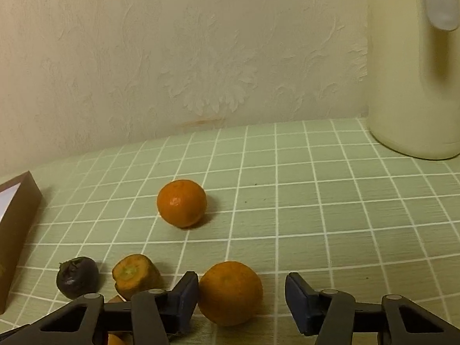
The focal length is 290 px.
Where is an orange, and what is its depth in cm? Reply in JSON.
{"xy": [230, 288], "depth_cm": 15.8}
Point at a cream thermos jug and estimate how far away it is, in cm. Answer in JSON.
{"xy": [423, 46], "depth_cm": 19.8}
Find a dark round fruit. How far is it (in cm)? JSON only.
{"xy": [78, 274], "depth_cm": 20.2}
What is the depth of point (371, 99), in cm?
30.1
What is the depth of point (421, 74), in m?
0.22
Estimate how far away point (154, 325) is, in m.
0.07
